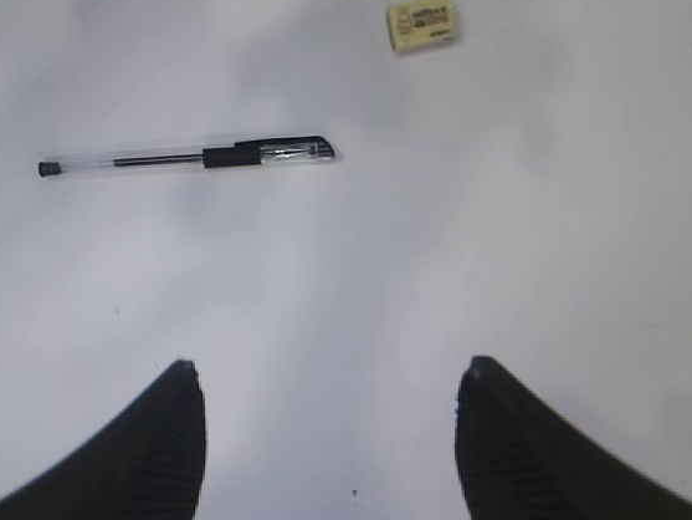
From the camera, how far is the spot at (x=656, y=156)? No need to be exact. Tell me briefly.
33 cm, roughly.
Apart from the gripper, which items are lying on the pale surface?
A clear pen with black parts and a small yellowish eraser are lying on the surface.
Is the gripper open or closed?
Open
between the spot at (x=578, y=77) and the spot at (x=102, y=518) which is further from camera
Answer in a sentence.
I'd go with the spot at (x=578, y=77).
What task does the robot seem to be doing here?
Picking up small stationery items
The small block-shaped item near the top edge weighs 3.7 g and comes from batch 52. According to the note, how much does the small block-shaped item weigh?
The small block-shaped item weighs 3.7 g.
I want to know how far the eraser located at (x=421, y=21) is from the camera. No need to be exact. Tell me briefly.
Approximately 31 cm.
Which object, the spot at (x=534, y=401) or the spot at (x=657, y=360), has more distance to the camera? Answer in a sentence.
The spot at (x=657, y=360), it's more distant.
